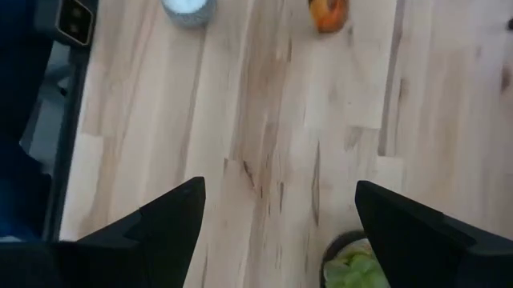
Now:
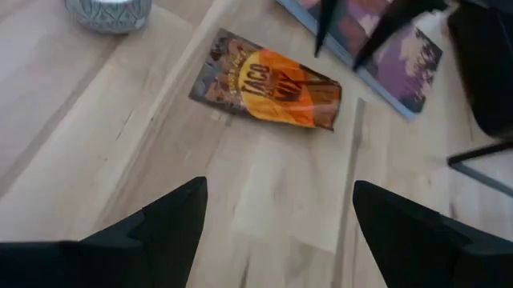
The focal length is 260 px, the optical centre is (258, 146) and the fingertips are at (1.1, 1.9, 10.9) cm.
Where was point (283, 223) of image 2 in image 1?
[338, 116]
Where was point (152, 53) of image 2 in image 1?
[227, 26]
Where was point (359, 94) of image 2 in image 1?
out of view
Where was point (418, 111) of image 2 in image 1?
out of view
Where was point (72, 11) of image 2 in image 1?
[178, 22]
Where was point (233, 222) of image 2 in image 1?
[305, 123]
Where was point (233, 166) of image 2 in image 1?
[298, 87]
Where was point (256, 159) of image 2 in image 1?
[313, 78]
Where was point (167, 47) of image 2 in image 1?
[234, 18]
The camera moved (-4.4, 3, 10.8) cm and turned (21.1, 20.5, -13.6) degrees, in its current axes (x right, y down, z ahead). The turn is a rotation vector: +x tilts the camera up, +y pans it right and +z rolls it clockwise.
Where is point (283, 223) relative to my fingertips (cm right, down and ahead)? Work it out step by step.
Match in image 1: (338, 116)
Lens distortion: small
With the camera's turn undone = (338, 116) rotated by (-21.1, -20.5, 13.6) degrees = (237, 221)
Parallax in x = 237 - 283 = -46 px
Pixels from centre = 237 - 258 = -21 px
Depth = (focal length · move right - pixels from centre · move ahead) / parallax = (260 · (-4.4) - (-21) · 10.8) / (-46) = (-1144 - (-226.8)) / (-46) = -917.2 / (-46) = 19.9 cm
Right of the camera = (x - centre x) · depth / focal length = (283 - 258) · 19.9 / 260 = 1.9 cm
Down from the camera = (y - centre y) · depth / focal length = (223 - 146) · 19.9 / 260 = 5.9 cm
From the fingertips = (right, down, depth) - fingertips = (1.9, 5.9, 19.9) - (1.1, 1.9, 10.9) = (0.8, 4.0, 9.0) cm
If I closed now, would that point be between the fingertips? no
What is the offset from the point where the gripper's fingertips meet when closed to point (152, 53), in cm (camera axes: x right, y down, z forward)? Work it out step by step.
Match in image 1: (227, 26)
Lens distortion: small
With the camera's turn undone = (227, 26) rotated by (-21.1, -20.5, 13.6) degrees = (152, 109)
Parallax in y = 109 - 53 = 56 px
Pixels from centre = 109 - 146 = -37 px
Depth = (focal length · move down - pixels from centre · move ahead) / parallax = (260 · 3 - (-37) · 10.8) / 56 = (780 - (-399.6)) / 56 = 1179.6 / 56 = 21.1 cm
Right of the camera ≈ -8.6 cm
Down from the camera ≈ -7.7 cm
From the fingertips = (right, down, depth) - fingertips = (-8.6, -7.7, 21.1) - (1.1, 1.9, 10.9) = (-9.7, -9.6, 10.2) cm
If I closed now, would that point be between the fingertips? no
